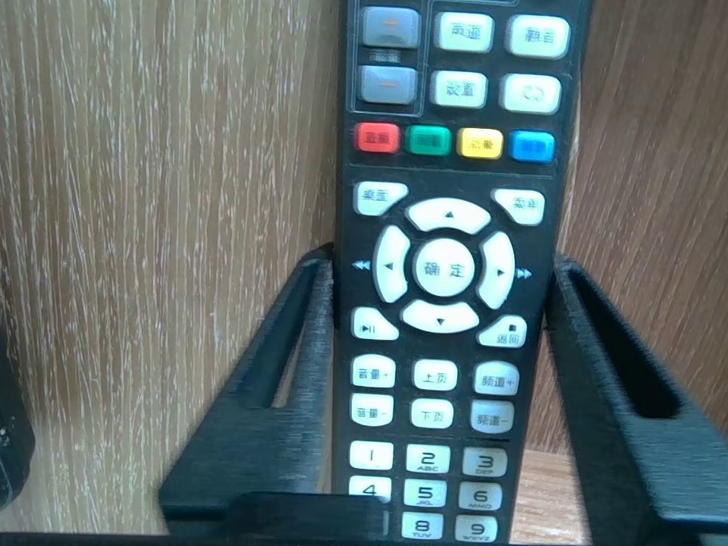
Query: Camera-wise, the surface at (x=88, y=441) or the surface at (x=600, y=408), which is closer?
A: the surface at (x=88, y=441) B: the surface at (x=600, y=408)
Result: B: the surface at (x=600, y=408)
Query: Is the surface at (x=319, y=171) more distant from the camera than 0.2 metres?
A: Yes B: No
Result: B: No
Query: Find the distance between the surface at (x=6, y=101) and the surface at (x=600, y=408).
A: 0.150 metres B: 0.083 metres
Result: A: 0.150 metres
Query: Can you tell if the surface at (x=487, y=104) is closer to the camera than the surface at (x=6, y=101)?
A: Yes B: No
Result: A: Yes
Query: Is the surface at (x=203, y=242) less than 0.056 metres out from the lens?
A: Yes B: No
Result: B: No
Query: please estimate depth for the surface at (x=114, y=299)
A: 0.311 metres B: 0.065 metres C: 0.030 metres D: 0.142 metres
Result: D: 0.142 metres
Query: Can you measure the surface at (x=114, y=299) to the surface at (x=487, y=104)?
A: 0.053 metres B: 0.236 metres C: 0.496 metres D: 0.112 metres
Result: D: 0.112 metres
